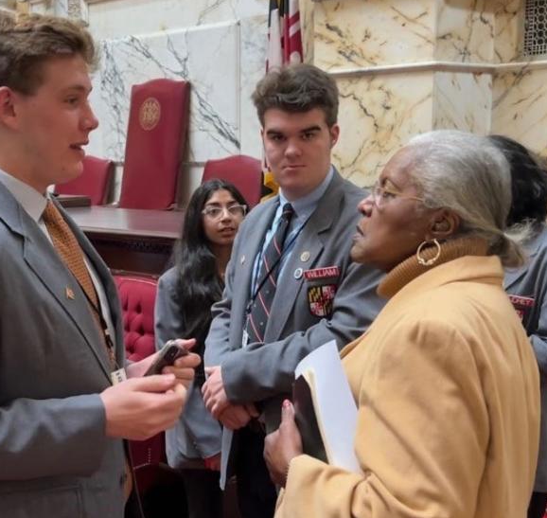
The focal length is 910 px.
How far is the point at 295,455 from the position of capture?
1442mm

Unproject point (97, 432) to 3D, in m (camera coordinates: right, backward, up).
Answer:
(-0.26, -1.29, -0.25)

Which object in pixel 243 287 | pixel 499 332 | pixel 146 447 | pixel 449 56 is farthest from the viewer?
pixel 449 56

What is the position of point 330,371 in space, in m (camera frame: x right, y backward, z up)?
(0.09, -1.39, -0.17)

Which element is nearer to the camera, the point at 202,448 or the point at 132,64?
the point at 202,448

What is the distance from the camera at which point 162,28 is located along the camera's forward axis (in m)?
7.72

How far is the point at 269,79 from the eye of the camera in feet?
7.47

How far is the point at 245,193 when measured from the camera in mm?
6334

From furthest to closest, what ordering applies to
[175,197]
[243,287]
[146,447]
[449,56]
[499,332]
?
[175,197], [449,56], [146,447], [243,287], [499,332]

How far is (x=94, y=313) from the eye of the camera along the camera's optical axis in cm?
147

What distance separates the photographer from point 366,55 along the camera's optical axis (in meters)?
4.76

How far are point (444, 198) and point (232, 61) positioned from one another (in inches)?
233

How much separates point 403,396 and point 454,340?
0.10m

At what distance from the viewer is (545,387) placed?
2.28 meters

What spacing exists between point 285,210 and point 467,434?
3.69 ft

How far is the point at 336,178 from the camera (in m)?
2.24

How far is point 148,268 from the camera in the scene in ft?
15.9

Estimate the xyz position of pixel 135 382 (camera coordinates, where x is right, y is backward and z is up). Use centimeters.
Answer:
(-21, -135, -19)

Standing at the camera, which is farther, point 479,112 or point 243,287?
point 479,112

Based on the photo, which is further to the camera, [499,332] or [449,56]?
[449,56]

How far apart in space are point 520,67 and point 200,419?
2.96m

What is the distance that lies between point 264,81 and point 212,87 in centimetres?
505

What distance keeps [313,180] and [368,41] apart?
108 inches
